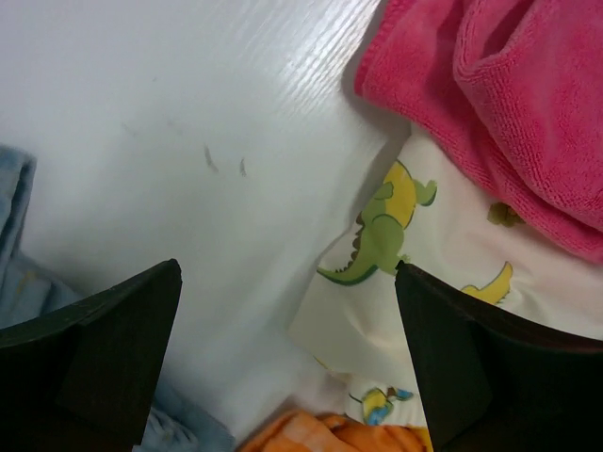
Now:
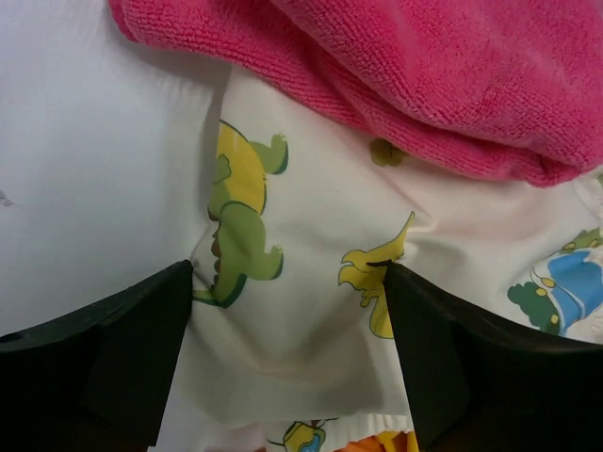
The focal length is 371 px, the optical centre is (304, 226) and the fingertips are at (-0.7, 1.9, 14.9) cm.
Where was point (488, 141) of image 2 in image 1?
[591, 227]
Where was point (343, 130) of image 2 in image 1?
[475, 190]
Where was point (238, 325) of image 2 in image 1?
[354, 301]
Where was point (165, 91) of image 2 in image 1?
[360, 131]
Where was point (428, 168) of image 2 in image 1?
[534, 235]
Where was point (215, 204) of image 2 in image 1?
[369, 213]
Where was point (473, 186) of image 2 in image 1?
[568, 259]
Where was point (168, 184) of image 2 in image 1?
[337, 190]
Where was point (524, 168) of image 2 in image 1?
out of view
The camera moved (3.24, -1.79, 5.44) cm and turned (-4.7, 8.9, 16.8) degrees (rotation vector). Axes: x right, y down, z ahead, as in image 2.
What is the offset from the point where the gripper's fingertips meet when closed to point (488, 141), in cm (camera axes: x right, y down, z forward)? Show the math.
Same point in image 1: (591, 227)
Lens distortion: small
Corrected for the turn = (591, 227) rotated by (4.7, -8.9, -16.8) degrees = (497, 130)
Shift in y = 130 - 141 = -11 px
Pixels from centre = 130 - 226 = -96 px
Depth = (focal length * move down - pixels from centre * move ahead) / shift = (371 * (-1.79) - (-96) * 5.44) / (-11) = (-664.09 - (-522.24)) / (-11) = -141.85 / (-11) = 12.9 cm
Right of the camera = (x - centre x) * depth / focal length = (488 - 304) * 12.9 / 371 = 6.4 cm
Down from the camera = (y - centre y) * depth / focal length = (141 - 226) * 12.9 / 371 = -3.0 cm
Offset = (right, down, depth) - fingertips = (6.4, -3.0, 12.9) - (-0.7, 1.9, 14.9) = (7.1, -4.9, -2.0) cm
Between the fingers? no
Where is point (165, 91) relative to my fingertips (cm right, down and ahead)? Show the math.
Same point in image 1: (360, 131)
Lens distortion: small
Corrected for the turn = (360, 131) rotated by (4.7, -8.9, -16.8) degrees = (269, 95)
Shift in x = 269 - 165 = 104 px
Pixels from centre = 269 - 304 = -35 px
Depth = (focal length * move right - pixels from centre * move ahead) / shift = (371 * 3.24 - (-35) * 5.44) / 104 = (1202.04 - (-190.4)) / 104 = 1392.44 / 104 = 13.4 cm
Right of the camera = (x - centre x) * depth / focal length = (165 - 304) * 13.4 / 371 = -5.0 cm
Down from the camera = (y - centre y) * depth / focal length = (91 - 226) * 13.4 / 371 = -4.9 cm
Offset = (right, down, depth) - fingertips = (-5.0, -4.9, 13.4) - (-0.7, 1.9, 14.9) = (-4.3, -6.8, -1.5) cm
Between the fingers? no
